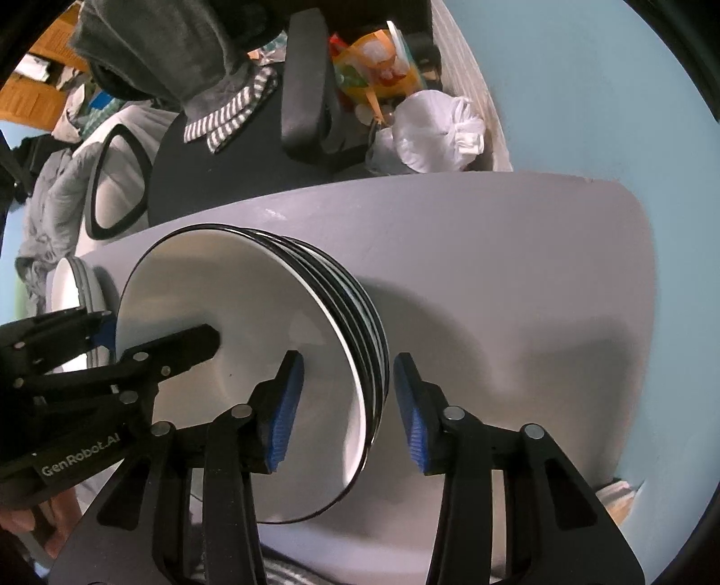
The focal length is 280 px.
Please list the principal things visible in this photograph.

The photograph shows stacked pale dishes with dark rims, black gripper jaws with blue pads, a light-coloured table, a dark chair, grey clothing and a crumpled white bag.

how far between the point at (447, 416) and the stacked bowls @ (252, 360)
Measure in centimeters.

Around 10.0 cm.

What's the 3D distance the point at (551, 184) to the point at (272, 315)? Measure in centimeters.

I get 17.5 cm.

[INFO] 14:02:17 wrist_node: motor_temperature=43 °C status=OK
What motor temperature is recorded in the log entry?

The recorded motor temperature is 43 °C.

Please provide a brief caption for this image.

Gripper at a stack of dark-rimmed dishes

Is the stacked bowls @ (252, 360) less than 10 cm out from the lens? Yes or no?

No.

Is the separation between the point at (447, 416) and the camera under 3 cm? Yes or no?

No.

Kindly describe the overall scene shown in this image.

Black gripper jaws with blue pads are positioned around the edge of a stack of pale, dark-rimmed dishes on a light-coloured table. Another stack of pale dishes is partly visible at the left. Beyond the table are a dark chair, grey fabric, and a container holding a crumpled white bag and colourful packaging, with a light blue surface to the right.

